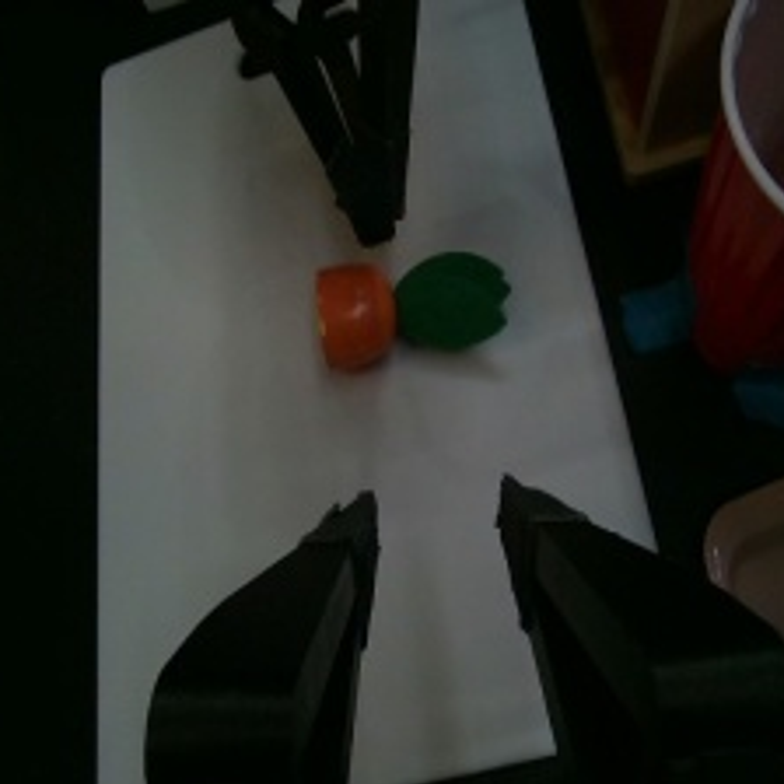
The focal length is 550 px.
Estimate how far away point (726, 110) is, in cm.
16.6
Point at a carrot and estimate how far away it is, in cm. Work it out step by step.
Pixel: (358, 313)
Edge pixels: (320, 318), (393, 318)
Apparent size = 393 - 320 = 73 px
True size ≈ 3.5 cm
Distance from the camera = focal length * true size / apparent size = 550 * 3.5 / 73 = 26.4 cm
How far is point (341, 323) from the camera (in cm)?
26.4
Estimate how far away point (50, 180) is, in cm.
36.8
